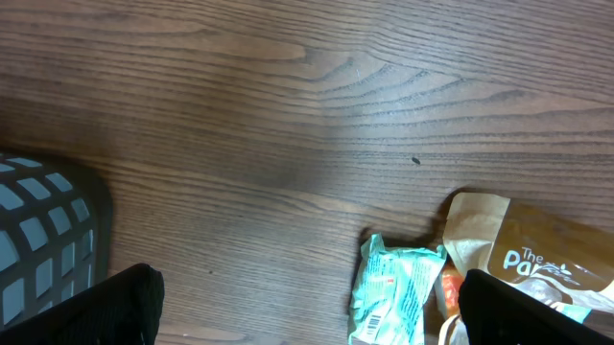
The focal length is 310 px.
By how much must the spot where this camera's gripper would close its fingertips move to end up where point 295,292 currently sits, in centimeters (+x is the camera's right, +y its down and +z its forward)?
(-1.2, 8.4, 21.1)

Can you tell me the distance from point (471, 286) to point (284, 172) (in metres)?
0.204

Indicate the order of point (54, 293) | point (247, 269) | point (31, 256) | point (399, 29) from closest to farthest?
point (31, 256), point (54, 293), point (399, 29), point (247, 269)

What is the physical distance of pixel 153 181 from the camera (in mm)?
282

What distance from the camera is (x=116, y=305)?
0.077 meters

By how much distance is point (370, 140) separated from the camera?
0.889ft

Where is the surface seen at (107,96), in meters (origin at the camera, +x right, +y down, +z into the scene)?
(-0.172, -0.066, 0.265)

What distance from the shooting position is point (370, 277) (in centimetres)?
27.1

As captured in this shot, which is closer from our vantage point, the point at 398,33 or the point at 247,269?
the point at 398,33

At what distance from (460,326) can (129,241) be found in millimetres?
316

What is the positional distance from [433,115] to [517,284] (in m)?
0.143

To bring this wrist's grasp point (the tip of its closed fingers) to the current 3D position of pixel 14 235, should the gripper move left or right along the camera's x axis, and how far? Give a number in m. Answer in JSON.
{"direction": "left", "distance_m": 0.164}

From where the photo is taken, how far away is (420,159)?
27.5cm

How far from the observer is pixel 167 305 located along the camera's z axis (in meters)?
0.312

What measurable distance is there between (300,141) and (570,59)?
0.764 ft

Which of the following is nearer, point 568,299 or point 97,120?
point 568,299

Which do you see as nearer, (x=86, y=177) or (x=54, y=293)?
(x=54, y=293)

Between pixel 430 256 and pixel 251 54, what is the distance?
0.225 m

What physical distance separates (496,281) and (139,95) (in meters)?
0.283

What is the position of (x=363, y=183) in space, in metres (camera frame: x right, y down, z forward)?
(0.049, 0.009, 0.280)

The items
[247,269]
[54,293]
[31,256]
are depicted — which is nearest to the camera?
[31,256]

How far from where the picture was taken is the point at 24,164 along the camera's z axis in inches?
9.11

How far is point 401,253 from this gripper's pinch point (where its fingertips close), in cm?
18.6

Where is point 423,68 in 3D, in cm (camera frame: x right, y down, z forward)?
(9.5, -8.7, 25.7)

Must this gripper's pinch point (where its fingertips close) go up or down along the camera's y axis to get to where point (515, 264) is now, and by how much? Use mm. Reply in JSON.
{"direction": "down", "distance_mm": 31}

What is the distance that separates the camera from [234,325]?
0.317 m

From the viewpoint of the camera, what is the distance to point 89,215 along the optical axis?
0.793ft
